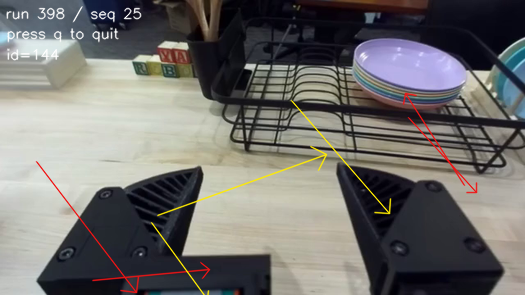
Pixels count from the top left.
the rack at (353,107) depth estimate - 344mm
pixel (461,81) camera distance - 449mm
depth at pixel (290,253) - 309mm
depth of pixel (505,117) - 494mm
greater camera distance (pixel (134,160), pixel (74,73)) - pixel (74,73)
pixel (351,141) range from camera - 449mm
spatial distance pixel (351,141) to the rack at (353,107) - 115mm
